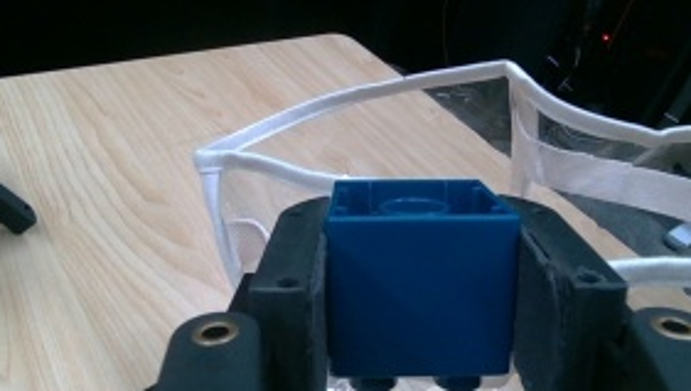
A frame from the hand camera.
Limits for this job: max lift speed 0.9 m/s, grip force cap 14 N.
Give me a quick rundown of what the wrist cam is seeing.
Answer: The black gripper jaws are holding a blue toy block with its hollow underside partly visible. Behind it is a see-through mesh container with white edging, on a light wood-grain table. The background past the table is mostly dark.
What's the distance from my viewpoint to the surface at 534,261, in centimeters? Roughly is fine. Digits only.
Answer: 8
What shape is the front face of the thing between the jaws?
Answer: It's roughly square.
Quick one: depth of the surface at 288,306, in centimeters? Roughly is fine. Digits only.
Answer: 7
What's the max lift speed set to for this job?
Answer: The max lift speed is set to 0.9 m/s.
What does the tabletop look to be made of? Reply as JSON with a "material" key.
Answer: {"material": "wood or wood-look laminate"}
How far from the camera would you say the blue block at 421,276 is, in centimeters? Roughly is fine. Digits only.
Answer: 9
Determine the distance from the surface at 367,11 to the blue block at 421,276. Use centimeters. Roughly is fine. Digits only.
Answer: 171
